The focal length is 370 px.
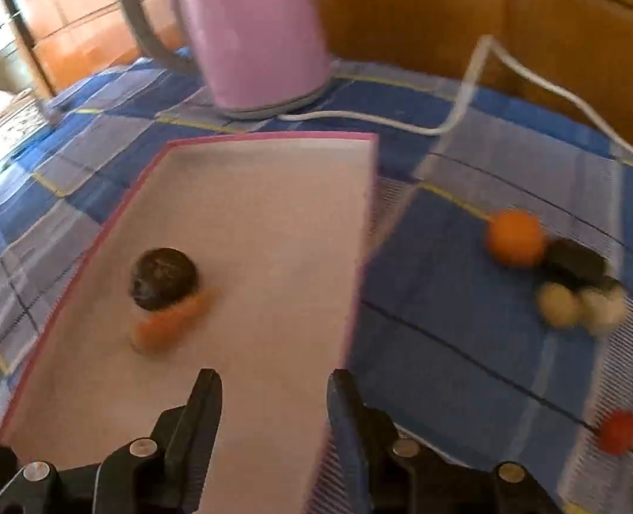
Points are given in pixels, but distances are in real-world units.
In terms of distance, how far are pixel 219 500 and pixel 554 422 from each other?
0.181 metres

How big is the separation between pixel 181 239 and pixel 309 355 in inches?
5.37

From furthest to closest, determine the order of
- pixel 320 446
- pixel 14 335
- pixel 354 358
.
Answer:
1. pixel 14 335
2. pixel 354 358
3. pixel 320 446

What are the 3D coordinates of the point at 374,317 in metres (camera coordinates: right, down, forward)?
(0.034, 0.034, 0.204)

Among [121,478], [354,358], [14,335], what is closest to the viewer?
[121,478]

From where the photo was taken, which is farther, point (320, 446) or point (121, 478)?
point (320, 446)

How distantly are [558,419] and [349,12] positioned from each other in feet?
1.613

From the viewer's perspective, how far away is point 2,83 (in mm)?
2535

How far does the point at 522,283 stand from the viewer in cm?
20.8

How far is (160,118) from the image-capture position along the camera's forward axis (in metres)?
0.421

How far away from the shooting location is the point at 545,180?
0.264 m

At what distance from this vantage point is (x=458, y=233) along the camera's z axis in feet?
0.776

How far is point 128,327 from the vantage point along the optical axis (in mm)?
213

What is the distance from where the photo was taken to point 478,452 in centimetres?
15.0

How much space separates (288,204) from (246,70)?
6.60 inches

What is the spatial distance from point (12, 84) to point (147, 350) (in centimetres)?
452.9

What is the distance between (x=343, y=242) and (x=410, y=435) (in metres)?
0.125

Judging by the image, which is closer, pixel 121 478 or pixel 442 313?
pixel 121 478

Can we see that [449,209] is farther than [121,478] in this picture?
Yes

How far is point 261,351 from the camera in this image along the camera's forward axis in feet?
0.634

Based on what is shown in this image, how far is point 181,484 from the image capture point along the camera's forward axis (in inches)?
2.43

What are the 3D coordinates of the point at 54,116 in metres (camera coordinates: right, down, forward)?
(-0.517, -0.301, 0.557)

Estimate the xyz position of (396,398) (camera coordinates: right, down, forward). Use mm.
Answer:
(42, 71, 173)
